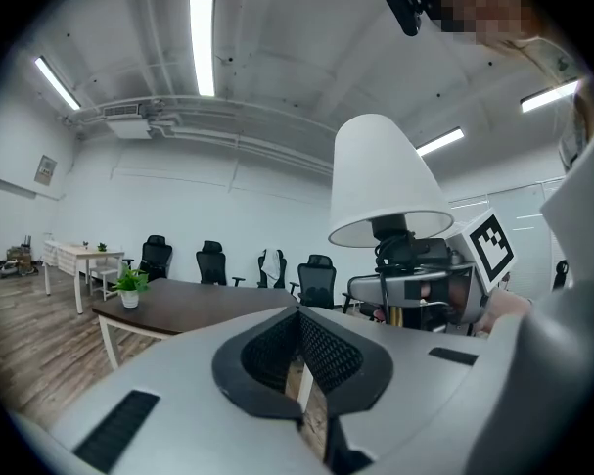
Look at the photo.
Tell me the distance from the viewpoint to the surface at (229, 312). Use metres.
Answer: approx. 0.775 metres
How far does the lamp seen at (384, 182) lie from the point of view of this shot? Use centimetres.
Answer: approx. 12.6 centimetres
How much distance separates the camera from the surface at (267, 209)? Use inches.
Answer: approx. 104.1 inches
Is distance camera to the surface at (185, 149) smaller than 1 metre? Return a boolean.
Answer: false
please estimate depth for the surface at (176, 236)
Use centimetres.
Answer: approx. 209.4 centimetres
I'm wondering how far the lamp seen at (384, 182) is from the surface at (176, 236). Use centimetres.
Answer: approx. 288.9 centimetres
